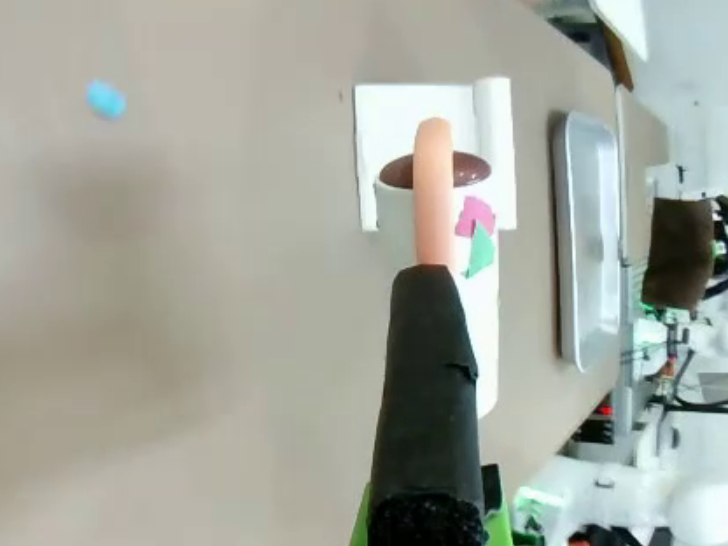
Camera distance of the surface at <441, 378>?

Approx. 5.2 in

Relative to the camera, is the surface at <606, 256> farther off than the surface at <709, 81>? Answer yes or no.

No

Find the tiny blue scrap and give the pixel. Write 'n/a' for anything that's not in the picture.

<105, 98>

